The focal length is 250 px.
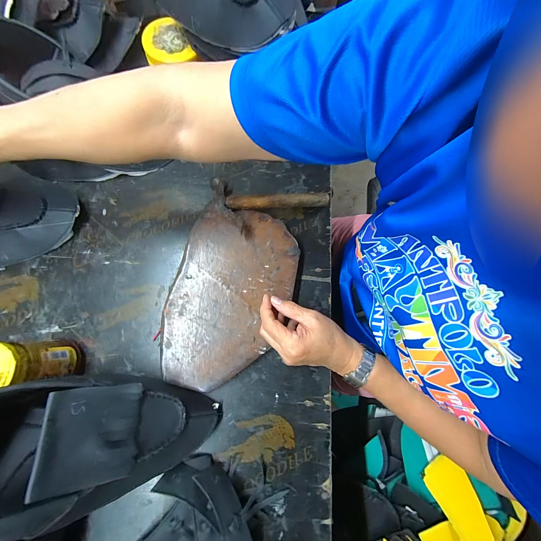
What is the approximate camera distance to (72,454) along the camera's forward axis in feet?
0.72

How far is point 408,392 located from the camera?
1.012ft

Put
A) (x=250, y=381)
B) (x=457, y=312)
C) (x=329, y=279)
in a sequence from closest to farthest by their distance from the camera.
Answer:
(x=457, y=312)
(x=250, y=381)
(x=329, y=279)

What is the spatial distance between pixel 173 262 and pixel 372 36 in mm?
349

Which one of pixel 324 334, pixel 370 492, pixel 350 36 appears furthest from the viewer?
pixel 370 492

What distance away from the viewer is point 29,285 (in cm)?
37.8

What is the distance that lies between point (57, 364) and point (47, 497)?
6.19 inches

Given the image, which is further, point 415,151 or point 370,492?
point 370,492

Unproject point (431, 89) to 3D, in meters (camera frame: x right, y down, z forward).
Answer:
(0.094, -0.105, 0.144)

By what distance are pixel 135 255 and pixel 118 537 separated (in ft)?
1.18

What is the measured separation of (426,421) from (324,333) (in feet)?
0.54

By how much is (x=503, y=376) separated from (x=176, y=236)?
1.374 feet

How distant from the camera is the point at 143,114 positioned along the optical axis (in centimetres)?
24.1

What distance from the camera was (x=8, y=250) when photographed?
0.37 m

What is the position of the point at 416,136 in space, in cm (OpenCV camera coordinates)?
(10.0, -9.2, 16.9)

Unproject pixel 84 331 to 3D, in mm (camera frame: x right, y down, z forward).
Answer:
(-274, 90, 363)

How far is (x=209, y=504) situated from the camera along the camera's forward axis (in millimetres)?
282

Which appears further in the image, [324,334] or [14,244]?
[14,244]

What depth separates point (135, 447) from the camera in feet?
0.83

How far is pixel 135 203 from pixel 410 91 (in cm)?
41.4

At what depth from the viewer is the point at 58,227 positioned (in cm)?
38.1

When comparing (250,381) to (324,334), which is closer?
(324,334)

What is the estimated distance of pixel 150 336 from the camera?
1.191 feet
